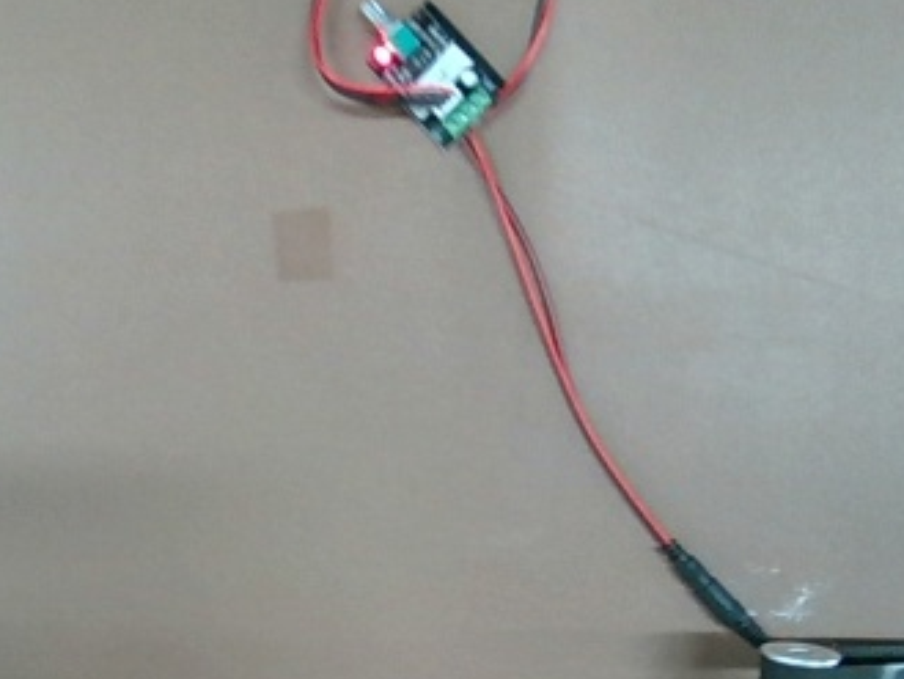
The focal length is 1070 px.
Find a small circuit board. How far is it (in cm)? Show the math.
Position in the image: (419, 53)
Edges: (368, 2), (479, 120)
Size in the image = sqrt((479 - 368)^2 + (120 - 2)^2) = 162 px
Real size: about 6.7 cm
Depth = focal length * real size / size in the image = 1070 * 6.7 / 162 = 44.3 cm
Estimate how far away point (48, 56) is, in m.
0.45
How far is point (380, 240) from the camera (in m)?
0.45
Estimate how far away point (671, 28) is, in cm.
42.8
